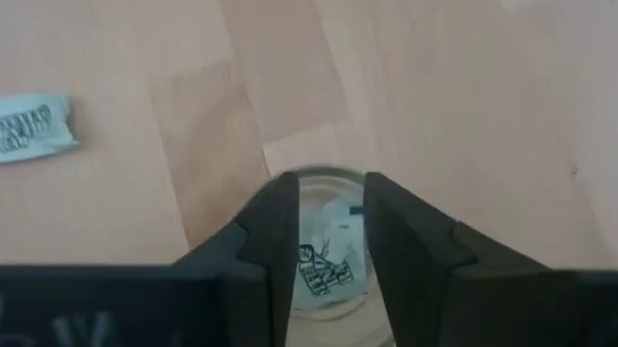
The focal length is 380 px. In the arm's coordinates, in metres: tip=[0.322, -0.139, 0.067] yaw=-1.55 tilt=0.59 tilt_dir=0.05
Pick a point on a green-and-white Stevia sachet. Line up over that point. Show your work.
Green-and-white Stevia sachet: at (19, 131)
Spot straight below the gripper: (319, 209)
Offset right in the image: about -0.153 m
Offset up in the image: about 0.039 m
Image right, in the arm's axes = (cos(yaw), sin(yaw)) = (cos(-1.55), sin(-1.55)) = (0.021, -1.000)
Image up, in the arm's axes = (-sin(yaw), cos(yaw)) = (1.000, 0.021)
Move = offset right * image right + offset up * image up = -0.153 * (0.021, -1.000) + 0.039 * (1.000, 0.021) = (0.036, 0.154) m
New position = tip + move = (0.322, -0.139) + (0.036, 0.154) = (0.358, 0.015) m
Distance to move = sqrt(0.036^2 + 0.154^2) = 0.158 m
Lined up before moving (within 0.02 m)? 0.158 >= 0.02, so no
